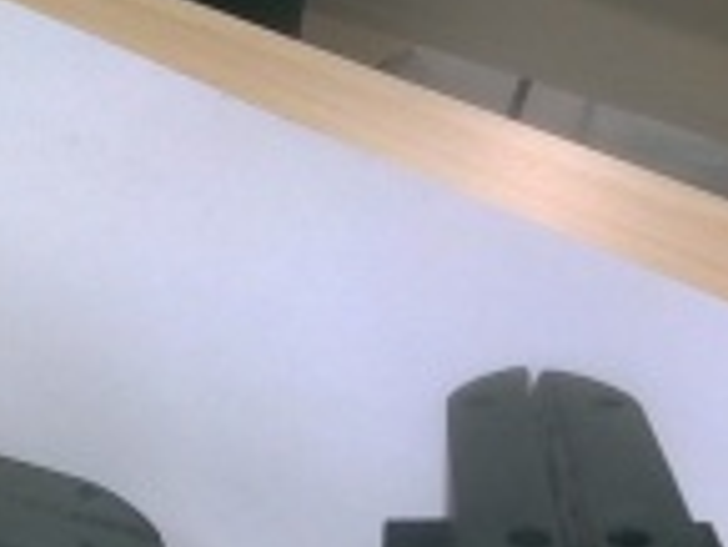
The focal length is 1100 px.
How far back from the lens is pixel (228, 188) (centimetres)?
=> Maybe 32.6cm.
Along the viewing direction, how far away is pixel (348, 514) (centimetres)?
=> About 21.6cm.
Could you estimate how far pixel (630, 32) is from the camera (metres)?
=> I'd say 1.387m.
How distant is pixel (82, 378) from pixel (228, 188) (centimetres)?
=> About 9.4cm apart.
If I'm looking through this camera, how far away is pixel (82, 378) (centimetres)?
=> Its depth is about 24.9cm.
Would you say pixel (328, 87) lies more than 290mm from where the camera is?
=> yes
